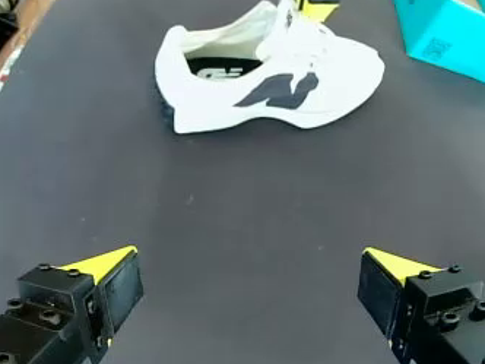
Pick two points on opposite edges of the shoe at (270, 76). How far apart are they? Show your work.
Real span ≈ 13.4 cm
Edges: (248, 13), (287, 122)
Span in pixels = sqrt((287 - 248)^2 + (122 - 13)^2) = 116 px
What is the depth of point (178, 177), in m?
0.340
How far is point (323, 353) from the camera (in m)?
0.271
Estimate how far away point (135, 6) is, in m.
0.448
